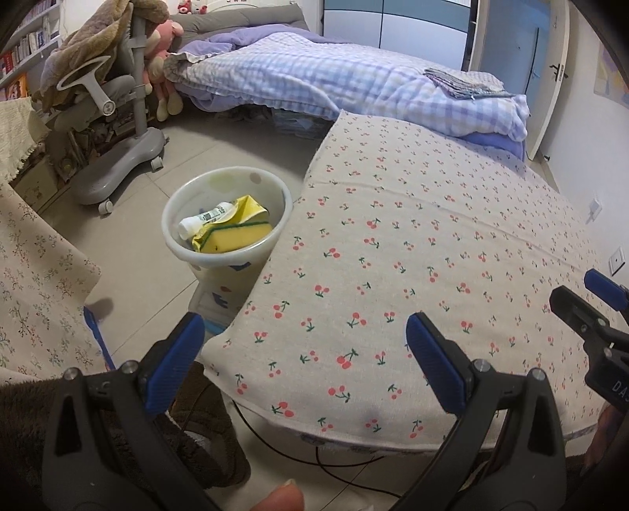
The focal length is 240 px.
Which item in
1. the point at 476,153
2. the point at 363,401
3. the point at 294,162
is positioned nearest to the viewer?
the point at 363,401

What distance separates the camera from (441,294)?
0.694 ft

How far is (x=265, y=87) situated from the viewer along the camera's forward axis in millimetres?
736

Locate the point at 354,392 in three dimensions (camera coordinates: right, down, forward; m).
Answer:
(0.038, 0.111, 0.159)

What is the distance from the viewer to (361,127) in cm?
46.1

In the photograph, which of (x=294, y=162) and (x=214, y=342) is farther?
(x=294, y=162)

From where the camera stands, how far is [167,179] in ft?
2.858

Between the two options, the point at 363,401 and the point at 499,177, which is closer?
the point at 363,401

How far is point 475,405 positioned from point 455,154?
0.504 metres

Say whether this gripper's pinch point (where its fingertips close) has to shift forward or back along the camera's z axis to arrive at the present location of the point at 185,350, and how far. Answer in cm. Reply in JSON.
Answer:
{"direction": "back", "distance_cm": 4.8}

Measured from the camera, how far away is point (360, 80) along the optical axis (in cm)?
55.0

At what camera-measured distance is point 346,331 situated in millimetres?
192

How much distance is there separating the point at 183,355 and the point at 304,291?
15.0 cm

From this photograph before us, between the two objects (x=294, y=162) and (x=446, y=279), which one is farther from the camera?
(x=294, y=162)

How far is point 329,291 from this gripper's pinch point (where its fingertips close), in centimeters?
9.1

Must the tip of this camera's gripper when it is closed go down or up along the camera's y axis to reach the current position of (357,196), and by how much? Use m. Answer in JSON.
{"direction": "up", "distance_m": 0.100}

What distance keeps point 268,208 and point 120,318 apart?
0.515m

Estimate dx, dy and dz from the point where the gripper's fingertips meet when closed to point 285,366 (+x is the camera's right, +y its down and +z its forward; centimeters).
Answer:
(-1.6, 6.0, 4.6)

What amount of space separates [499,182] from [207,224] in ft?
1.715

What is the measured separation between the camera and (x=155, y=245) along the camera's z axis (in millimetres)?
651

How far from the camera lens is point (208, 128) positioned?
3.842ft

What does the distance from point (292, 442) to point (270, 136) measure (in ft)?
3.838

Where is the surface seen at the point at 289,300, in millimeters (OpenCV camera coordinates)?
(-14, 49, 218)

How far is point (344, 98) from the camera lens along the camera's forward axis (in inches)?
23.36

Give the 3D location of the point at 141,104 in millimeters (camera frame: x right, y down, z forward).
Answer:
(-821, -718, 849)

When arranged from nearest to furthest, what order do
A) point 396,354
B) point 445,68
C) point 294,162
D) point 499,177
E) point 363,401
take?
point 363,401 → point 396,354 → point 499,177 → point 294,162 → point 445,68

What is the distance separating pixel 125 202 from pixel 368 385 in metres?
1.049
